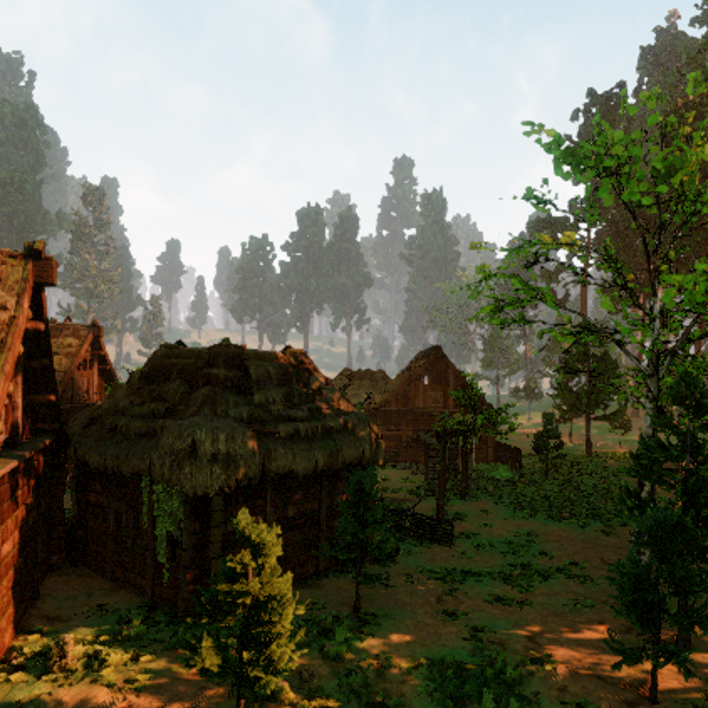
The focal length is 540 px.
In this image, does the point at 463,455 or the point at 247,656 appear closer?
the point at 247,656

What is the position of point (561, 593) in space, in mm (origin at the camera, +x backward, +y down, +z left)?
(-14320, 6875, -5946)

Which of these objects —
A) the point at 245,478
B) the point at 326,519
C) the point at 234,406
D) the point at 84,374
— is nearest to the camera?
the point at 245,478

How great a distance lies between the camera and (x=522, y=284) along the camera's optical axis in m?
18.2

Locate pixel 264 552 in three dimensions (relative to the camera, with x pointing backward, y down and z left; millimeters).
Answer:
(-8041, 3014, 1300)

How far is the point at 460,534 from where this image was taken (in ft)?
63.5

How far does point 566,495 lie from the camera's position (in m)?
24.5

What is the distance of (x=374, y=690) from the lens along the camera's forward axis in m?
9.62

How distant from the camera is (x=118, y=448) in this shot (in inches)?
555

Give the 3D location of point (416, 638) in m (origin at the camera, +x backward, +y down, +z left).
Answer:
(-11.73, 6.53, -1.47)

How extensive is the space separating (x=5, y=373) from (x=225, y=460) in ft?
14.9

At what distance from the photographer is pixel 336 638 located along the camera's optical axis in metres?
11.0

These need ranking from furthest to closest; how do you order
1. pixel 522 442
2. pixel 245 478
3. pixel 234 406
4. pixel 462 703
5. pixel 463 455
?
1. pixel 522 442
2. pixel 463 455
3. pixel 234 406
4. pixel 245 478
5. pixel 462 703

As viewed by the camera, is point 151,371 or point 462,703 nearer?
point 462,703

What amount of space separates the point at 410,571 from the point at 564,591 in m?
4.60

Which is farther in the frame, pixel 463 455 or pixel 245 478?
pixel 463 455

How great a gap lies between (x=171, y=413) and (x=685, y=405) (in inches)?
488

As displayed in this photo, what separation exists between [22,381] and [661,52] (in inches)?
3380

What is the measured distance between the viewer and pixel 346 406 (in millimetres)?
16937

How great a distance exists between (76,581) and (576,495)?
20435 millimetres

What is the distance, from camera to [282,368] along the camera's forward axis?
1581cm

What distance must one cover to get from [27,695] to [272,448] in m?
6.39

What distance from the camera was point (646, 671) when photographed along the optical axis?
396 inches
